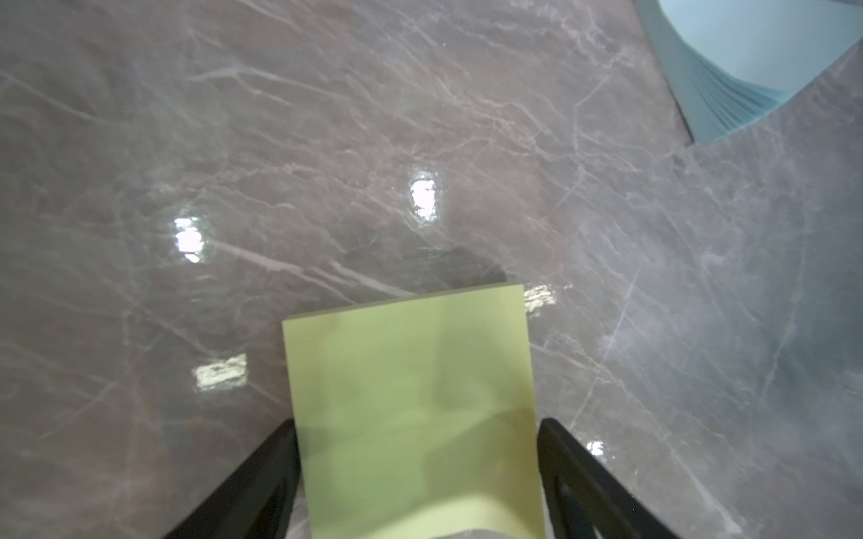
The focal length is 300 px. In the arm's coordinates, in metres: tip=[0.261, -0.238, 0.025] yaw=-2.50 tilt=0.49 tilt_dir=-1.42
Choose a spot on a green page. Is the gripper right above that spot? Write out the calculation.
Green page: pixel (411, 378)
Spot straight below the gripper: (422, 435)
Offset right in the image ~ -0.004 m
Offset up in the image ~ 0.018 m
Image right, in the arm's axes = (cos(yaw), sin(yaw)) = (cos(-2.50), sin(-2.50)) = (-0.801, -0.598)
Image up, in the arm's axes = (-sin(yaw), cos(yaw)) = (0.598, -0.801)
Move = offset right * image right + offset up * image up = -0.004 * (-0.801, -0.598) + 0.018 * (0.598, -0.801) = (0.014, -0.012) m
Target = tip + move = (0.261, -0.238) + (0.014, -0.012) = (0.275, -0.250) m
Distance to move = sqrt(0.014**2 + (-0.012)**2) = 0.018 m
Lined up (within 0.02 m)? 0.018 < 0.02, so yes
